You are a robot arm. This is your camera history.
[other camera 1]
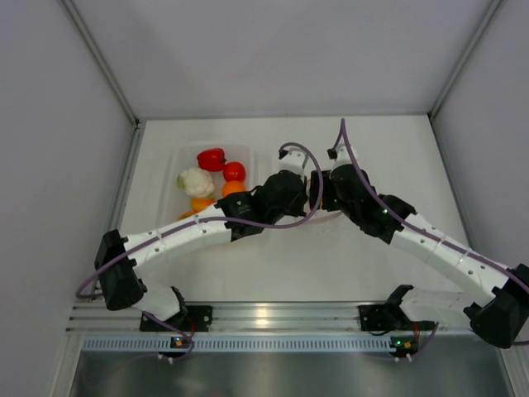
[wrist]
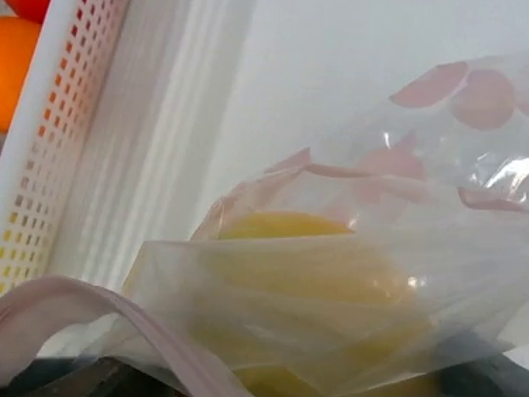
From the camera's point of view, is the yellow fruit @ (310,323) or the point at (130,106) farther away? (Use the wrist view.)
point at (130,106)
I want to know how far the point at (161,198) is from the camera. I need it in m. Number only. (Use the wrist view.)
0.390
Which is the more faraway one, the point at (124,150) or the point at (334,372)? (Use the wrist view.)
point at (124,150)
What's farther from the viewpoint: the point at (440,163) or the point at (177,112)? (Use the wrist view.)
point at (177,112)
